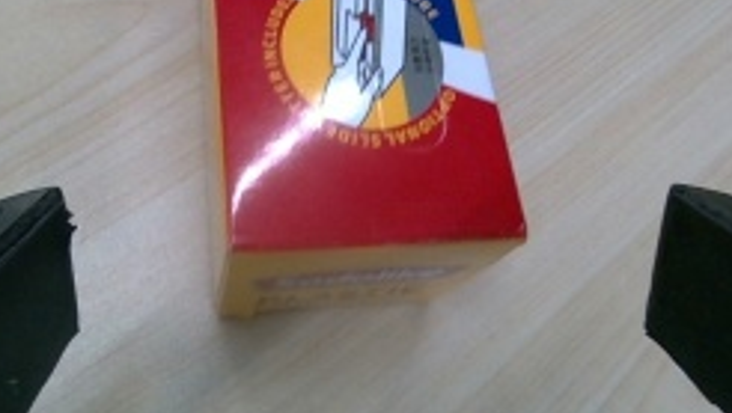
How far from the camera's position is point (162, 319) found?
0.141 metres

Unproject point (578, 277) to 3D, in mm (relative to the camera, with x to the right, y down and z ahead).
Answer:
(55, 18, 176)

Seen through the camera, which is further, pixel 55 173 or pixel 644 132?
pixel 644 132

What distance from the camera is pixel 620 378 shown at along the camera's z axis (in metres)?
0.170

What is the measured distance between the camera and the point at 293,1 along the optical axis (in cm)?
12.6

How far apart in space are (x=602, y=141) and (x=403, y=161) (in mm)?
98

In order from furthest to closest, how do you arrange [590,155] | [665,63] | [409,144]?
1. [665,63]
2. [590,155]
3. [409,144]

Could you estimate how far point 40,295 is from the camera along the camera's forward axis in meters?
0.082

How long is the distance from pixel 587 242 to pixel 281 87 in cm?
10.3

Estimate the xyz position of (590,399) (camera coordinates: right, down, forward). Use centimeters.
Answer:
(5.4, 4.7, 16.6)

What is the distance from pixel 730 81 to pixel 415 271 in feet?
0.480

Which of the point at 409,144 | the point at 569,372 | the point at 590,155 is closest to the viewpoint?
the point at 409,144

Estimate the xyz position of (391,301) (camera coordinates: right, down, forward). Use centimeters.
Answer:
(0.6, 2.3, 15.8)

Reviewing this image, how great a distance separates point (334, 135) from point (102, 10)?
87 millimetres

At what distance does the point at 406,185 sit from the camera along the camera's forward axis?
0.118m

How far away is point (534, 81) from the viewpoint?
19.5 cm

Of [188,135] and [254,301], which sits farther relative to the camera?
[188,135]

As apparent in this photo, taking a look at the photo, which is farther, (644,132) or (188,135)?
(644,132)

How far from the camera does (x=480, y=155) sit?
12.5 centimetres

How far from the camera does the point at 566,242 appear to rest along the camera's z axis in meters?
0.179

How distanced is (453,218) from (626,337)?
3.20 inches

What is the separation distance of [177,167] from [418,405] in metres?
0.080

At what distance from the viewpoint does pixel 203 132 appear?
159 mm
